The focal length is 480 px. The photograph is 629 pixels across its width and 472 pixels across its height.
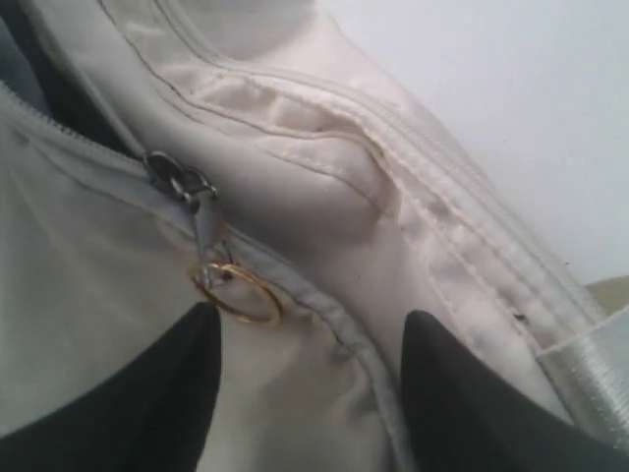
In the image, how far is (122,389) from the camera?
7.8cm

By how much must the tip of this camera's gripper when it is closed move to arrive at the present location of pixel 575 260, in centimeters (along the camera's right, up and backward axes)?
(13.2, 1.0, -12.6)

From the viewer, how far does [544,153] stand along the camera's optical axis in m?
0.269

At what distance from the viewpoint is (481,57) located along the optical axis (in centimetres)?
29.3

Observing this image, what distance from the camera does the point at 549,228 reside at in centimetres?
25.3

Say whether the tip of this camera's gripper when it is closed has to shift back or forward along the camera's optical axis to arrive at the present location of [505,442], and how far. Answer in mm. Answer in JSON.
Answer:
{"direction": "back", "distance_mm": 53}

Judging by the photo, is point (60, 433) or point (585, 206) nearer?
point (60, 433)

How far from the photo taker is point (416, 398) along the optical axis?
0.351 feet

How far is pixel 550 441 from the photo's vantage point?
0.223 feet

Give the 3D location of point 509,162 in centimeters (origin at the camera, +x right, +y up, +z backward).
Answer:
(10.8, 2.9, -26.8)

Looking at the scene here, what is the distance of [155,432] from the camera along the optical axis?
0.074 meters

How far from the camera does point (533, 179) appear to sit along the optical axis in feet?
0.865

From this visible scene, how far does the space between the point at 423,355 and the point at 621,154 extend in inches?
8.83

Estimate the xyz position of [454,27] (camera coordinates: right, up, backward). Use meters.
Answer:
(0.088, 0.117, -0.302)

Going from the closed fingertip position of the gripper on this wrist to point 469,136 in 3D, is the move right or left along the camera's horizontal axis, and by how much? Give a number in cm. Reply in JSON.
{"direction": "right", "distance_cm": 8.9}

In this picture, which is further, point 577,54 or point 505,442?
point 577,54

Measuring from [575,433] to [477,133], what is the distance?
22.5cm

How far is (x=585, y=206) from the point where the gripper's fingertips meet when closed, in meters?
0.201

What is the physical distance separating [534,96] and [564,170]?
47 mm

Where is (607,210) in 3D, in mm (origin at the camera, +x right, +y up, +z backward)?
(154, 3, -255)

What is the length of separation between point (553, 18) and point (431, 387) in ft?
0.906

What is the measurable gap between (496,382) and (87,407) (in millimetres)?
67

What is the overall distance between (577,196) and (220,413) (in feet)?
0.695

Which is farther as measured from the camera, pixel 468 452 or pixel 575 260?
pixel 575 260

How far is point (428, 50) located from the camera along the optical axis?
29.8cm
